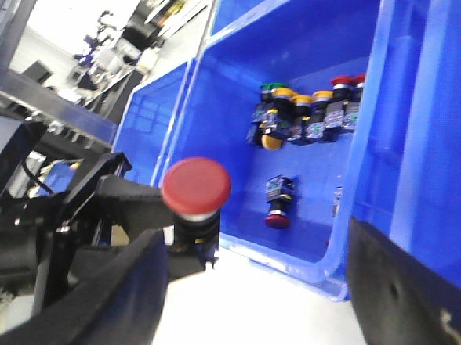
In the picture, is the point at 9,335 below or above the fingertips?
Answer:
below
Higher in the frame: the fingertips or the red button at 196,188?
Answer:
the red button at 196,188
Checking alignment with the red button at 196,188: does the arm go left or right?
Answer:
left
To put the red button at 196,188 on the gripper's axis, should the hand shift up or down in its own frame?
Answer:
down
